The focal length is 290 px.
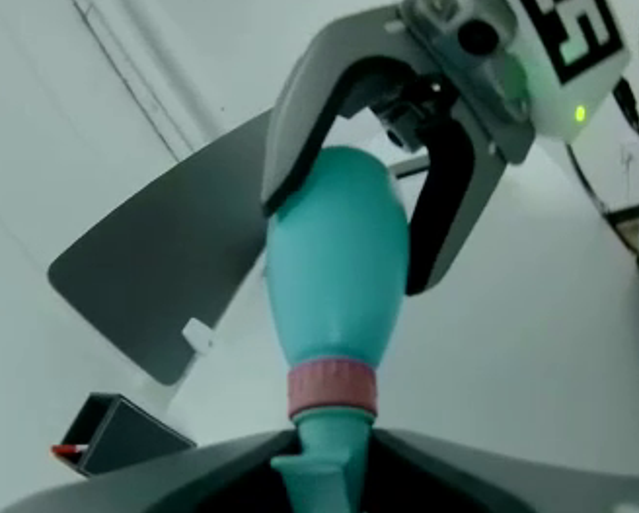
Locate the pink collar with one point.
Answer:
(330, 385)

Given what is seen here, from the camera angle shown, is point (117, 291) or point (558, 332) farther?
point (117, 291)

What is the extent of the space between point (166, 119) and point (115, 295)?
606 mm

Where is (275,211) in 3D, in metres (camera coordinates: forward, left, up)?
(0.128, 0.019, 0.020)

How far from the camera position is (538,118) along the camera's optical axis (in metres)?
0.129

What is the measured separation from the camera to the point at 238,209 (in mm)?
591

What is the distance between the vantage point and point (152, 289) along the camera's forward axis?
393 millimetres

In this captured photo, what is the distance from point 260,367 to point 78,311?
9.49 inches

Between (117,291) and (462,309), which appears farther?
(117,291)

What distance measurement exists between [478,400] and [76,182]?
80.1cm

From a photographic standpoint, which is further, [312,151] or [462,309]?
[462,309]

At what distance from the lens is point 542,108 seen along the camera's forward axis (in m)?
0.122

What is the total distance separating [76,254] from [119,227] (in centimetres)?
7.3

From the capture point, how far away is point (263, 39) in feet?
2.576

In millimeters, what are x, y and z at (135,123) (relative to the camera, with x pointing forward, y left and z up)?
(713, 508, 376)

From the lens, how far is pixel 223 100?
2.947 feet

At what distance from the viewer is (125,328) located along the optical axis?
1.130 ft

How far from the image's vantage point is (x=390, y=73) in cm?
13.0
